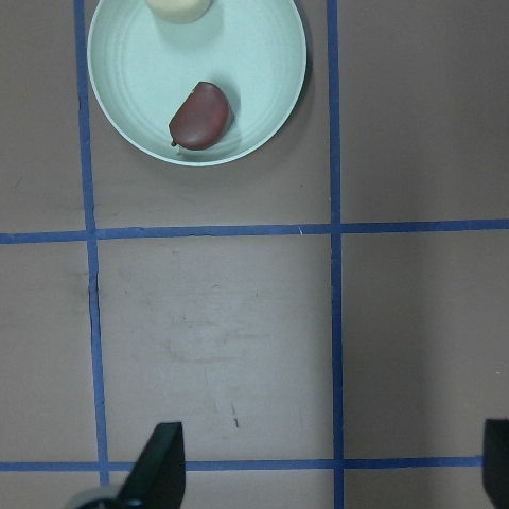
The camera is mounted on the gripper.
Along the approach direction, how far is the plate seen at <146, 60> past the fingertips? Use a full sentence.
Looking down the gripper's axis, the fingertips are behind the plate seen at <146, 60> by 0.329 metres.

From the wrist camera, does the plate seen at <146, 60> show up left or right of the gripper? Use a full sentence.
To line up with the plate seen at <146, 60>, the gripper must shift left.

From the end effector's own viewpoint, up or down to point at the plate seen at <146, 60>? Use a full sentence.
Seen from the hand camera, aiming at the plate seen at <146, 60> calls for a shift up.

